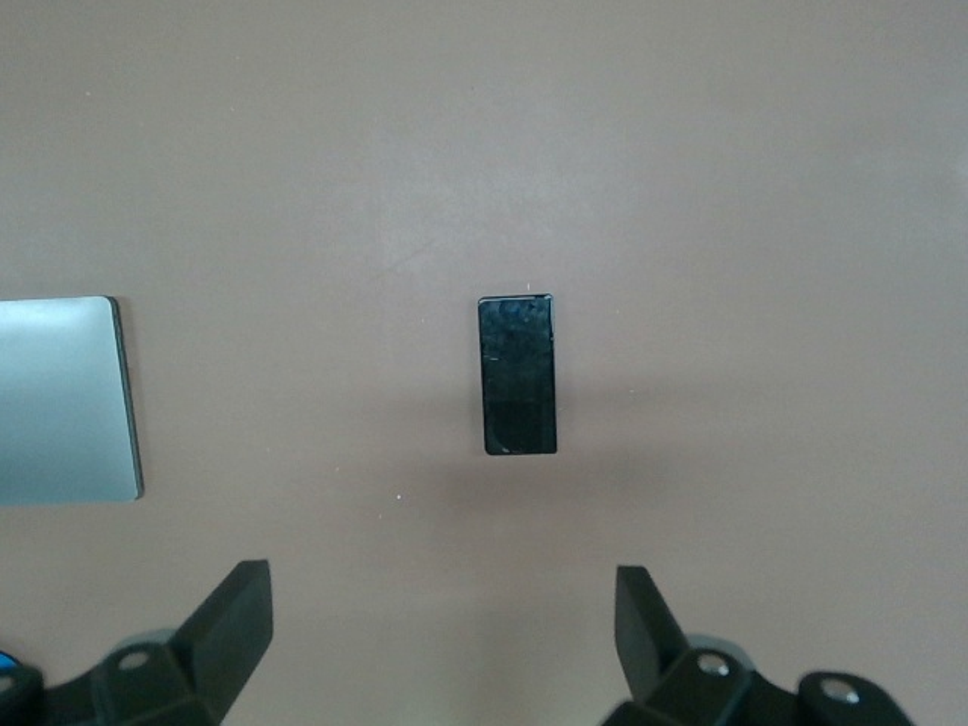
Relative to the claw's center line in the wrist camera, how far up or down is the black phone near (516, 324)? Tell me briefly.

0.052 m up in the tool frame.

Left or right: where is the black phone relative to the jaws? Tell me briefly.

Going by the photo, right.

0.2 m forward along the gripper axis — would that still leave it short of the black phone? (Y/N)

Y

